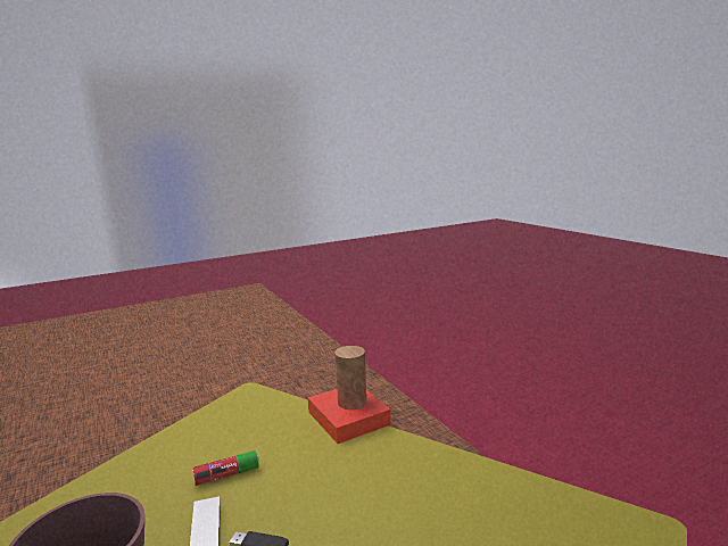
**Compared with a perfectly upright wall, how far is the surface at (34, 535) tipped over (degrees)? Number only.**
10

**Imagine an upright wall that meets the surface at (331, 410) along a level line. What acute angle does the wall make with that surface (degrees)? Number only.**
89

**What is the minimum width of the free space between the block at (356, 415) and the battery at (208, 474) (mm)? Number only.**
89

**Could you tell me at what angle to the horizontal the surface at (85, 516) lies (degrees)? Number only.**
80

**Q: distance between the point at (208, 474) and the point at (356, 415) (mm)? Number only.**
174

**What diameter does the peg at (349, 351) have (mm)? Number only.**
36

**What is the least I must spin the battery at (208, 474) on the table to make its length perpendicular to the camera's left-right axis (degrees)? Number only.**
67

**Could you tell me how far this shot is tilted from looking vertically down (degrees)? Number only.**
75

